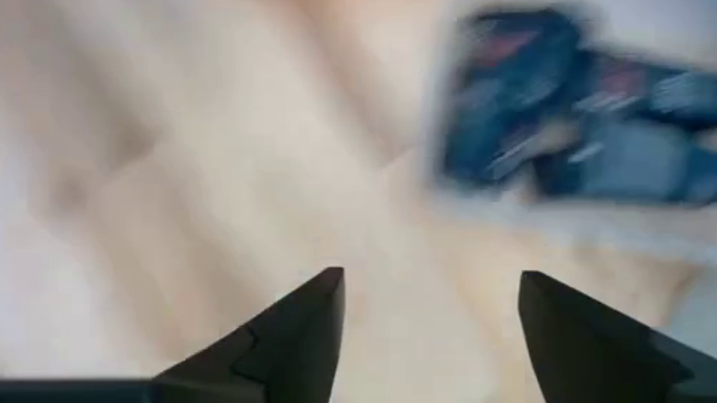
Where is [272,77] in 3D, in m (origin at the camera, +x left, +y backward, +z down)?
(0.050, -0.276, -0.073)

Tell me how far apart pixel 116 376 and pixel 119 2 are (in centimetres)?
22.4

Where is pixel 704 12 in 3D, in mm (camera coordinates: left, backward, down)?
(-174, -220, -95)

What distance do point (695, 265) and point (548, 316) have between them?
0.230 metres

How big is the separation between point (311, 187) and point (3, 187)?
187 mm

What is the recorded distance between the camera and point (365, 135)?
0.271m

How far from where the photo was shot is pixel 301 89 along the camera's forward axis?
27.5 cm

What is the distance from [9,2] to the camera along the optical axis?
0.953 feet

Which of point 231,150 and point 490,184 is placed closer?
point 490,184

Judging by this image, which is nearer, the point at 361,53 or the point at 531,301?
the point at 531,301

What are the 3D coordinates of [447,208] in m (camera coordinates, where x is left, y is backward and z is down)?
(-0.052, -0.267, 0.004)

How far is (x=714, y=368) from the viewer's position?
5.9 centimetres

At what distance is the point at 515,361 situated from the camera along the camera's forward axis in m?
0.263

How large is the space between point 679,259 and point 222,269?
26.8 centimetres

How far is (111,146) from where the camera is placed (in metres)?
0.284

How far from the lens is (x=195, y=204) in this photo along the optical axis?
0.280 meters

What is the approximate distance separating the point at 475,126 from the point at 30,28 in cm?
27.0

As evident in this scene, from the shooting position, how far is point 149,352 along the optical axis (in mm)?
281

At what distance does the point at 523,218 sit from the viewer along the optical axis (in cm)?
26.3

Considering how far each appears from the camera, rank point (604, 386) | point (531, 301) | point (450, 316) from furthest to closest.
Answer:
point (450, 316) > point (531, 301) > point (604, 386)

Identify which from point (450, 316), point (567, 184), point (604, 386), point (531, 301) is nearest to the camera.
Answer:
point (604, 386)

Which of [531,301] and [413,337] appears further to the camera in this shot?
[413,337]

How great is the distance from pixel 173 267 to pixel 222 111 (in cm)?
9.8
